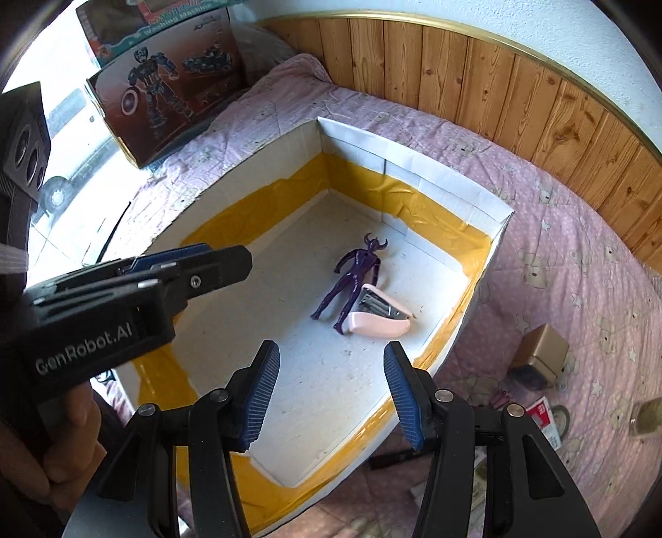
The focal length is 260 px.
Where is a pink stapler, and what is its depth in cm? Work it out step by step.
Location: (377, 316)
Endpoints: (357, 306), (408, 330)
Size in pixels = √((408 - 357)² + (330 - 306)²) = 56 px
Physical size ≈ 5.5 cm
Distance from the camera = focal length · physical size / size in pixels = 260 · 5.5 / 56 = 25.5 cm
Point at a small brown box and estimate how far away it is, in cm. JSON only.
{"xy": [536, 365], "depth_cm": 17.1}
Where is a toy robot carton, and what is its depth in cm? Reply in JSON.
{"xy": [152, 96], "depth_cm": 39.9}
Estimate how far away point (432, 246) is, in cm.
26.7
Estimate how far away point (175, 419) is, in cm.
6.5
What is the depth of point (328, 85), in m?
0.524
